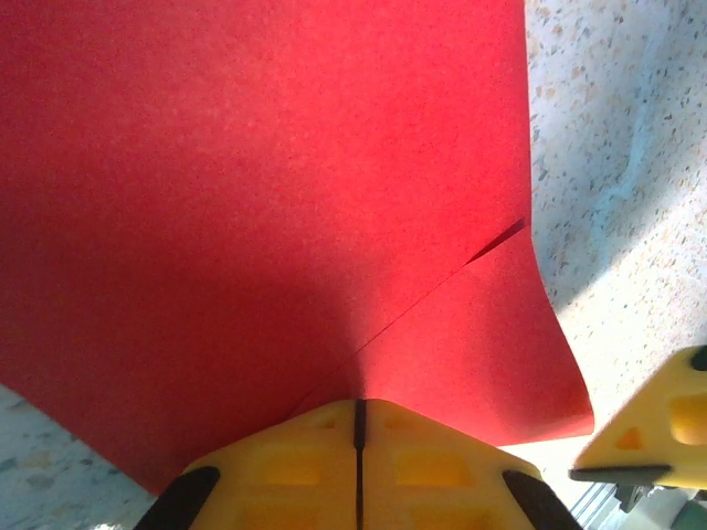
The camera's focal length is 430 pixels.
> From this vantage point, how far off is the point at (677, 275) in metres? Just the number.
0.203
> From this vantage point, how far off is the granite-like counter seen at (619, 165) in metres? Just the number.
0.125
> From this vantage point, how far off is the sheet seen at (276, 165) in metres? Just the number.
0.062
> From this vantage point, how far off is the point at (649, 425) in metres? Just the number.
0.098
> From this vantage point, how far off is the point at (114, 131) in metres? Just the number.
0.049
> From this vantage point, how far off is the point at (399, 373) in metres? Just the number.
0.097
